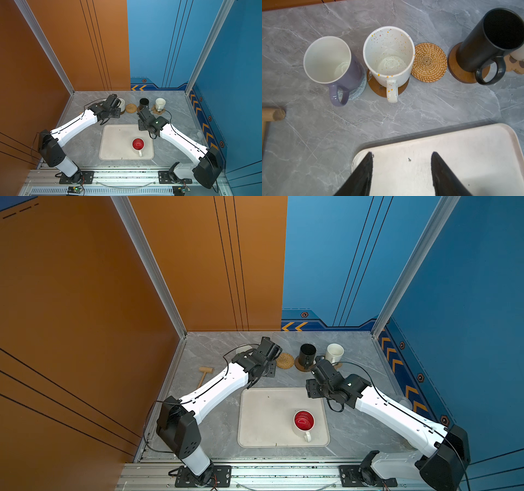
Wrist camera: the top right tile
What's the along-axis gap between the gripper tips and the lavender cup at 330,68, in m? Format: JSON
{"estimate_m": 0.203}
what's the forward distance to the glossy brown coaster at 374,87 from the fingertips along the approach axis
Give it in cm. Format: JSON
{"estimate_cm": 19.4}
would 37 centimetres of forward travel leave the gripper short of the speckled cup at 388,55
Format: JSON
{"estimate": false}
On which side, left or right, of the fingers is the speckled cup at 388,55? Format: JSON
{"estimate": "left"}
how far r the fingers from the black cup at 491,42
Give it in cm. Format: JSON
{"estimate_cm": 22.7}
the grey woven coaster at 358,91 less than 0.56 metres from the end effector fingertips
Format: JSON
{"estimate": true}
